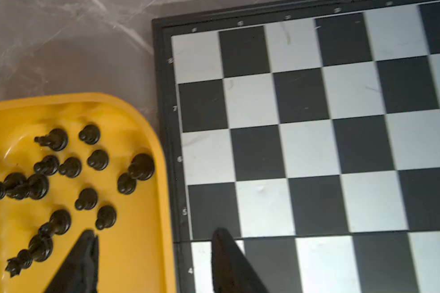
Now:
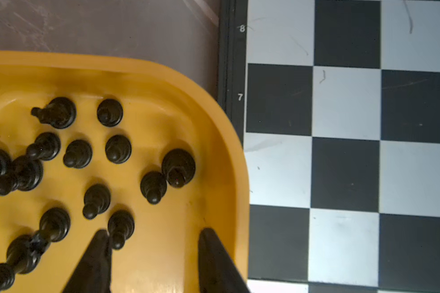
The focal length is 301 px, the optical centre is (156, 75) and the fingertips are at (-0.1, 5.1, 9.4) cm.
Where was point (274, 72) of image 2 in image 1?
[196, 87]
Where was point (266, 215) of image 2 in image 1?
[204, 191]
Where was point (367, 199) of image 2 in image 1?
[276, 169]
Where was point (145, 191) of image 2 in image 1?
[120, 188]
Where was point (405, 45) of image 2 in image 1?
[287, 53]
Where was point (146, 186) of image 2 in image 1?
[120, 185]
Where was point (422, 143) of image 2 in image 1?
[311, 121]
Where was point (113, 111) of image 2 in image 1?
[91, 132]
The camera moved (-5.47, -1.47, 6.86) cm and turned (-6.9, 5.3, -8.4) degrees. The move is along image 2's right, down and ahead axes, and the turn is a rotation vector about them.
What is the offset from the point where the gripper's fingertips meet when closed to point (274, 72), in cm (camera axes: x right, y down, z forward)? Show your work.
Match in image 1: (196, 87)
Lens distortion: small
Corrected for the turn = (196, 87) rotated by (6.9, -5.3, 8.4) degrees = (169, 55)
Disparity in x = 169 − 274 = -105 px
Pixels from centre = 169 − 156 = 13 px
Depth = (focal length × move right − pixels from centre × move ahead) / disparity = (301 × (-5.47) − 13 × 6.86) / (-105) = (-1646.47 − 89.18) / (-105) = -1735.65 / (-105) = 16.5 cm
Right of the camera = (x − centre x) × depth / focal length = (274 − 156) × 16.5 / 301 = 6.5 cm
Down from the camera = (y − centre y) × depth / focal length = (72 − 75) × 16.5 / 301 = -0.2 cm
From the fingertips = (right, down, depth) − fingertips = (6.5, -0.2, 16.5) − (-0.1, 5.1, 9.4) = (6.6, -5.3, 7.1) cm
Between the fingers? no
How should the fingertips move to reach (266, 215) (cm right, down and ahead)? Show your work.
Match in image 1: (204, 191)
Lens distortion: small
Corrected for the turn = (204, 191) rotated by (6.9, -5.3, 8.4) degrees = (161, 154)
Disparity in x = 161 − 266 = -105 px
Pixels from centre = 161 − 156 = 5 px
Depth = (focal length × move right − pixels from centre × move ahead) / disparity = (301 × (-5.47) − 5 × 6.86) / (-105) = (-1646.47 − 34.3) / (-105) = -1680.77 / (-105) = 16.0 cm
Right of the camera ≈ 5.9 cm
Down from the camera ≈ 7.0 cm
From the fingertips = (right, down, depth) − fingertips = (5.9, 7.0, 16.0) − (-0.1, 5.1, 9.4) = (6.0, 1.9, 6.6) cm
Between the fingers? no
